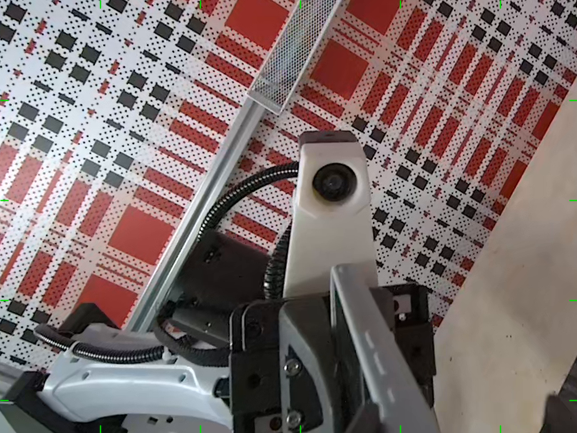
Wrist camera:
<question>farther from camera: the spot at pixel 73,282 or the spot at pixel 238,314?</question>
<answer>The spot at pixel 73,282</answer>
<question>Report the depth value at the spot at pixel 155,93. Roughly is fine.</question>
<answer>~81 centimeters</answer>
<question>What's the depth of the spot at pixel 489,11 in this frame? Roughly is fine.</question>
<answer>~72 centimeters</answer>
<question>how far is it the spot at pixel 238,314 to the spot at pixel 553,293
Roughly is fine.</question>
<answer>~40 centimeters</answer>
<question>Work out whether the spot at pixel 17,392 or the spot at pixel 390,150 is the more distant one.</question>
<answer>The spot at pixel 390,150</answer>
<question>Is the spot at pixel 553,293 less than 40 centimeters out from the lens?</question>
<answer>No</answer>
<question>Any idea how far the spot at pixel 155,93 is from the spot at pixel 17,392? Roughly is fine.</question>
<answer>~44 centimeters</answer>
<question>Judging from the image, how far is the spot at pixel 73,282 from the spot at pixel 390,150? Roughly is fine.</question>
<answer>~51 centimeters</answer>
